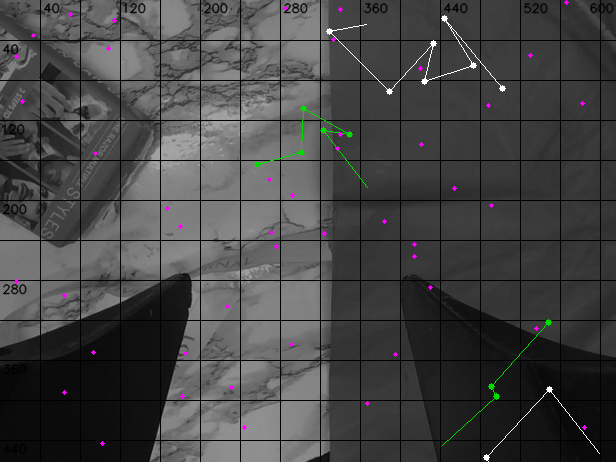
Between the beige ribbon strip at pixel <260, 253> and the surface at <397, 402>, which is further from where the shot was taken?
The surface at <397, 402>
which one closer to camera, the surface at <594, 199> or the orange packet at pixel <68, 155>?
The orange packet at pixel <68, 155>
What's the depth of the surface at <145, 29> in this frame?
23.0 cm
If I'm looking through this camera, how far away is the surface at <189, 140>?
25.1 cm
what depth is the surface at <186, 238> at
27.0 cm
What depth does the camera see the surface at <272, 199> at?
26.8 cm
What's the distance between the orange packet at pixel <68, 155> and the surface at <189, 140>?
7.2 cm
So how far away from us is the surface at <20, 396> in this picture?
6.3 cm
